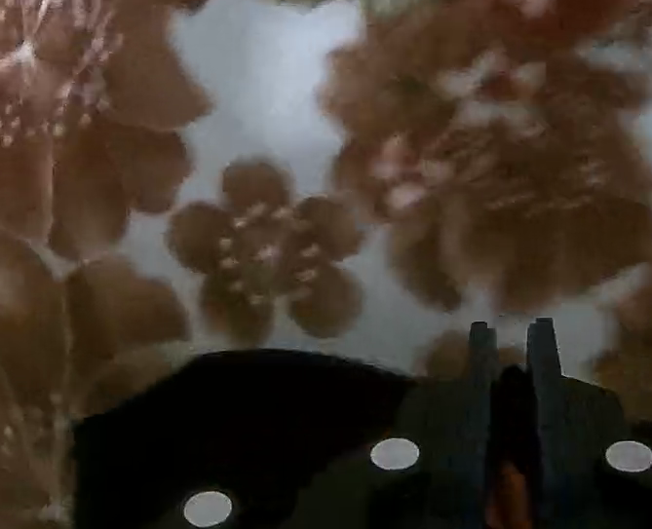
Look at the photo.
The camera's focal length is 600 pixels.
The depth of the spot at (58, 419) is 21 cm.
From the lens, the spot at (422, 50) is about 29 cm away.
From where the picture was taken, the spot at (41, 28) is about 25 cm away.
